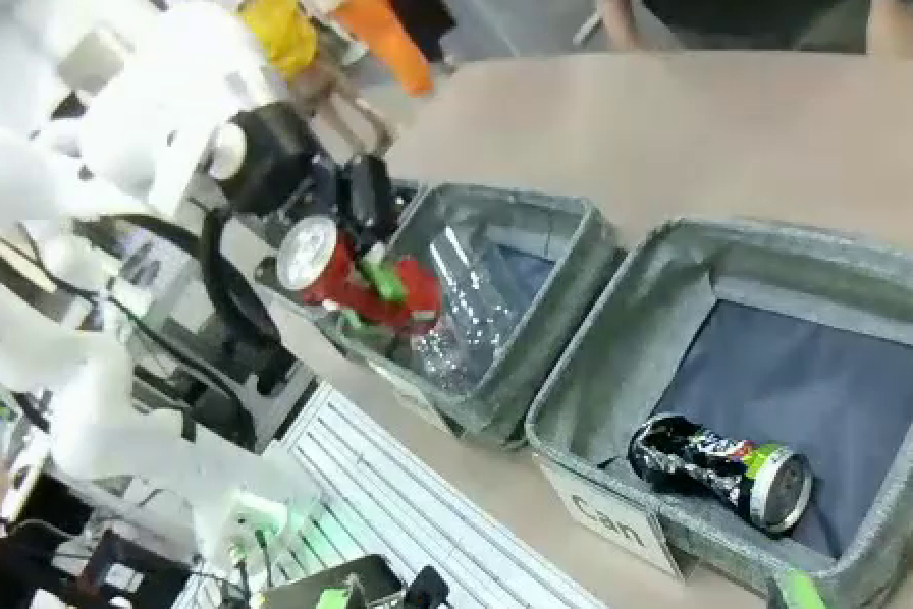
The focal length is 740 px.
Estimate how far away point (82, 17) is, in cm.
434.4
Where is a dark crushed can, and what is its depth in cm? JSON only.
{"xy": [759, 481], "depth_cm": 45.3}
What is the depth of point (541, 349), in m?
0.635
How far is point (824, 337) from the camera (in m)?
0.529
